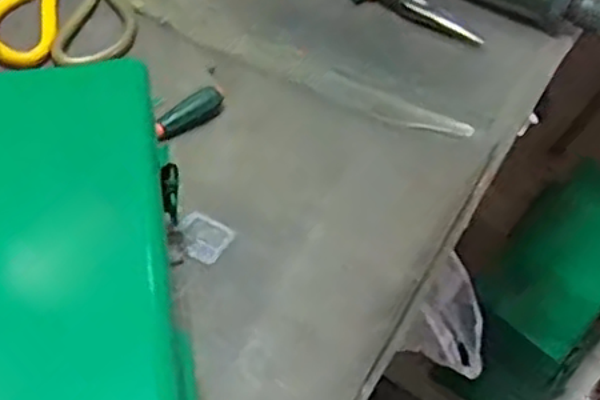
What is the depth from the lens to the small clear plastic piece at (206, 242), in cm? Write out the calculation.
Edge pixels: (178, 225), (226, 249)
True span across the line of sight ≈ 3.2 cm
Span in pixels = sqrt((226 - 178)^2 + (249 - 225)^2) = 54 px
Focal length ≈ 760 px
Distance from the camera = focal length * true span / span in pixels = 760 * 3.2 / 54 = 45.0 cm
